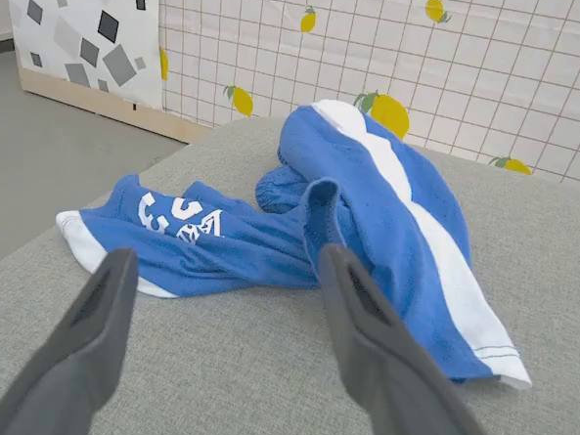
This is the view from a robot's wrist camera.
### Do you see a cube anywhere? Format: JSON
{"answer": false}

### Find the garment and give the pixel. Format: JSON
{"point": [368, 206]}

